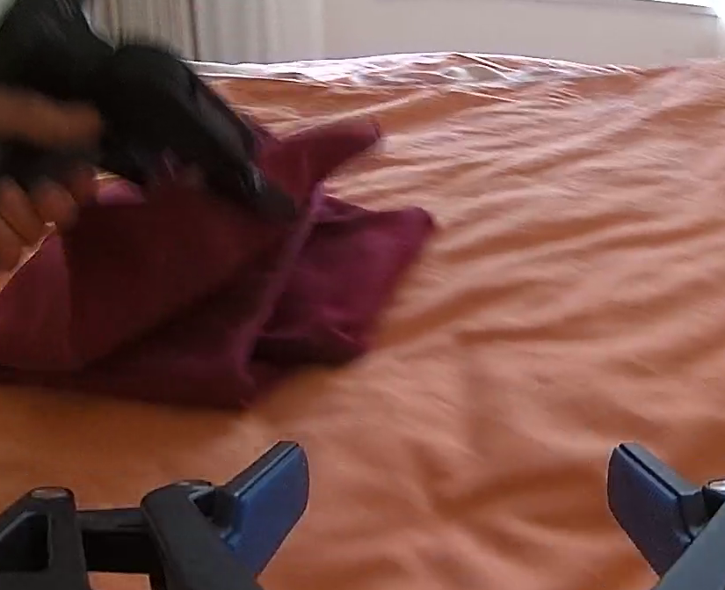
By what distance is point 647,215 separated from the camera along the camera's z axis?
1.441 feet

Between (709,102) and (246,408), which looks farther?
(709,102)

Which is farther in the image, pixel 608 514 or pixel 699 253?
pixel 699 253

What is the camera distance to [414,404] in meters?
0.306

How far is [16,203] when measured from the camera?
0.246m

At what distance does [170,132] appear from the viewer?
258mm

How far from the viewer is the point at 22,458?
288 mm

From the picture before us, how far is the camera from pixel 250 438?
29.4 cm

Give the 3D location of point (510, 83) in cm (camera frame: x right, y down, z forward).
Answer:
(16.9, -25.0, 72.5)

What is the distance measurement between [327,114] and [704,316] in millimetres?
483

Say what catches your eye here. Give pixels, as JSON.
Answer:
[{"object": "maroon garment", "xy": [206, 277]}]

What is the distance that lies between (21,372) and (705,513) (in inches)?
13.62

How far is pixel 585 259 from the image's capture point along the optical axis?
15.78 inches

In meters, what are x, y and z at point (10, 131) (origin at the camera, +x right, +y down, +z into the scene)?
(-0.143, -0.064, 0.228)

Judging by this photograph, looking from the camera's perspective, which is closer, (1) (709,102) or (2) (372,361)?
(2) (372,361)

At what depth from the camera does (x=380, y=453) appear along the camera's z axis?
0.278 metres

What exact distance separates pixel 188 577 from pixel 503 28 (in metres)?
2.693

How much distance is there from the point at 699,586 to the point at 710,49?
279.2 centimetres
